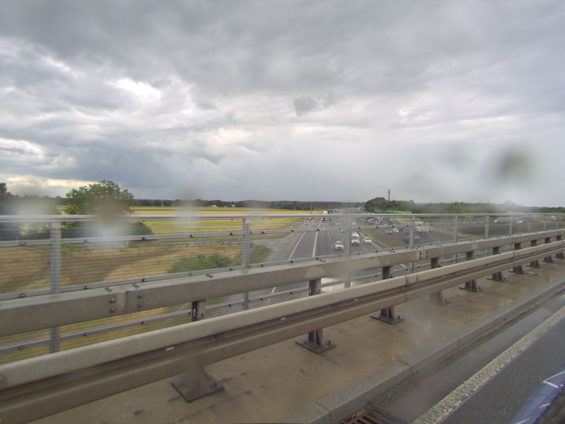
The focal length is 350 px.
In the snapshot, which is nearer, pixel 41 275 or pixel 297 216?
pixel 297 216

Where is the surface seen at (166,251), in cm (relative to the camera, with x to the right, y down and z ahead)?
(-2283, 748, 6863)

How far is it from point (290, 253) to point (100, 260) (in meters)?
31.5

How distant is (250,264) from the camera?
5145 centimetres

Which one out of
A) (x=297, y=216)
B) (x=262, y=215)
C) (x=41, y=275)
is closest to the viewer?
(x=262, y=215)

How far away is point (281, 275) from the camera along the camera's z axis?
4392cm

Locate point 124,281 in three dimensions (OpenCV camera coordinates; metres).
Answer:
(-16.99, 7.17, 37.33)

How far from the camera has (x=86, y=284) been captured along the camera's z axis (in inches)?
1570

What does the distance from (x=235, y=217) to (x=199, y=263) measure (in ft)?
135

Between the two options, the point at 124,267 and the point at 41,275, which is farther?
the point at 124,267

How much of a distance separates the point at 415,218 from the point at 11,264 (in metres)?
58.1

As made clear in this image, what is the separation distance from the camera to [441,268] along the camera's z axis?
7727mm

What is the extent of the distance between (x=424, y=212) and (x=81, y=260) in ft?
197

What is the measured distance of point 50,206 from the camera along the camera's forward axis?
75.9 metres

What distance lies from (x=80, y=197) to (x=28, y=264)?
28281 millimetres

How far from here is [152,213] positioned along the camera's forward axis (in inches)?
134

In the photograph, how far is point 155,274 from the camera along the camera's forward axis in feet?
131

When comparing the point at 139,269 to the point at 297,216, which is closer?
the point at 297,216

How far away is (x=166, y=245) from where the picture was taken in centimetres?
7316

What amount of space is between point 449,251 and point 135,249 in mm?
68515

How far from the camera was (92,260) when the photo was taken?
55.5 m

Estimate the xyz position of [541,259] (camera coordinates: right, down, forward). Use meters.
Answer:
(6.37, 1.13, 8.84)

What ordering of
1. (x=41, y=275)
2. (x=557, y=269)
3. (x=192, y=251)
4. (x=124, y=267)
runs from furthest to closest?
(x=192, y=251) → (x=124, y=267) → (x=41, y=275) → (x=557, y=269)
